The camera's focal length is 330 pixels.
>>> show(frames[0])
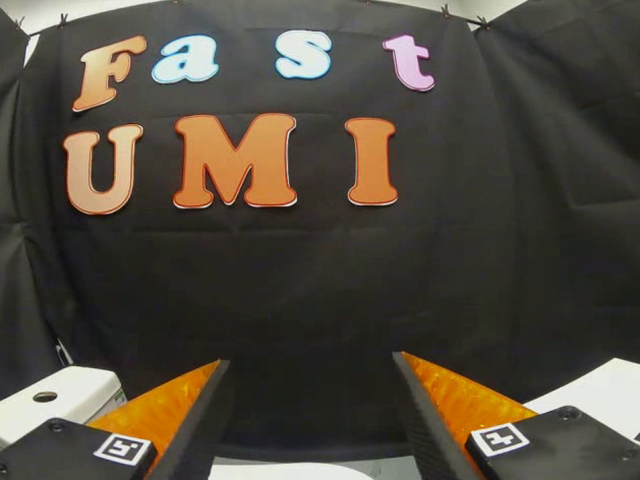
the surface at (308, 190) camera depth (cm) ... 102.6
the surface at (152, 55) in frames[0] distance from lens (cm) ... 95.9
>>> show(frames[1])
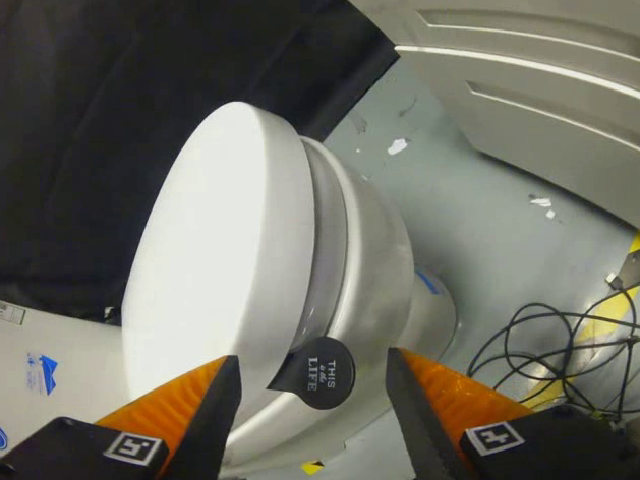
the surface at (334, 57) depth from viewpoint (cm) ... 90.7
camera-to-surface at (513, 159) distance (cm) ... 48.8
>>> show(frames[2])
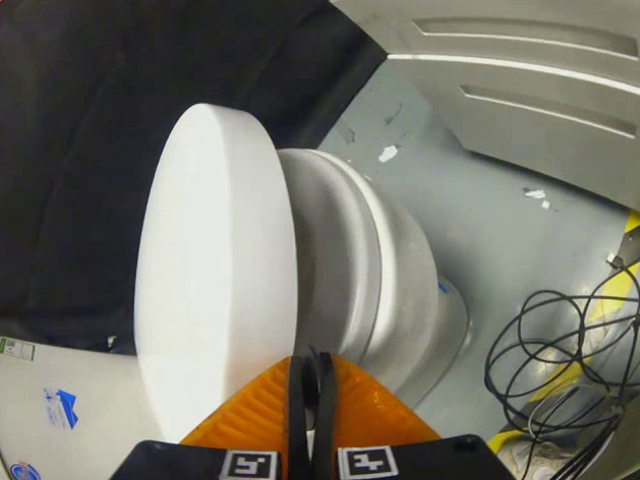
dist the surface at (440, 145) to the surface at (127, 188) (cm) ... 83.3
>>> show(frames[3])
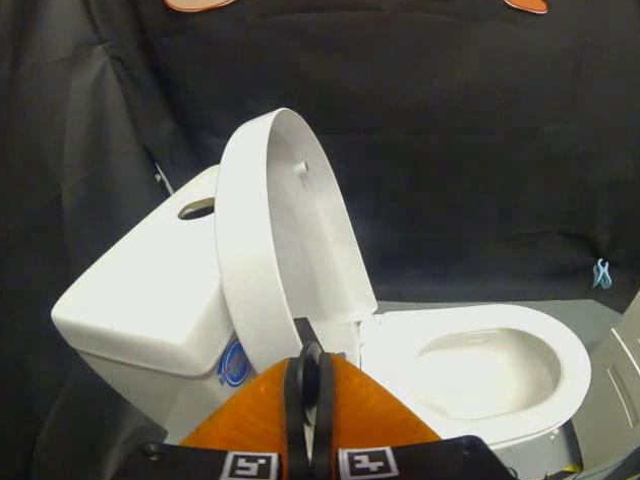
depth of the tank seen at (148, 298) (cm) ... 19.0
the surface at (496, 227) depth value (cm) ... 103.0
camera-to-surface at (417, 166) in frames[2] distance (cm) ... 73.0
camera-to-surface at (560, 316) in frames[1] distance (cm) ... 42.9
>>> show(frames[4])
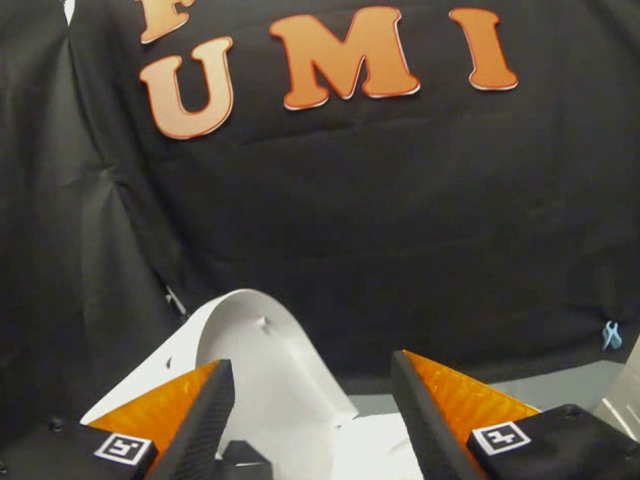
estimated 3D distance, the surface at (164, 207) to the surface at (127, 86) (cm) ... 53.0
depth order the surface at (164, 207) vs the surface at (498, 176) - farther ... surface at (164, 207)
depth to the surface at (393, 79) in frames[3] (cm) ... 77.4
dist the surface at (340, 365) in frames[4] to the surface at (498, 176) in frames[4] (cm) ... 94.5
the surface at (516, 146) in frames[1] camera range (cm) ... 43.1
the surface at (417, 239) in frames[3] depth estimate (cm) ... 110.7
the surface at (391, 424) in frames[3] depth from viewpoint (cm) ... 9.0
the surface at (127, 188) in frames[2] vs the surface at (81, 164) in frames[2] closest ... surface at (81, 164) in frames[2]
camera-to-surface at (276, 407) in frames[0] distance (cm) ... 106.7
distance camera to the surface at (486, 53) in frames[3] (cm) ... 68.7
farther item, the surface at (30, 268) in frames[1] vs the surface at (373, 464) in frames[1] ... surface at (30, 268) in frames[1]
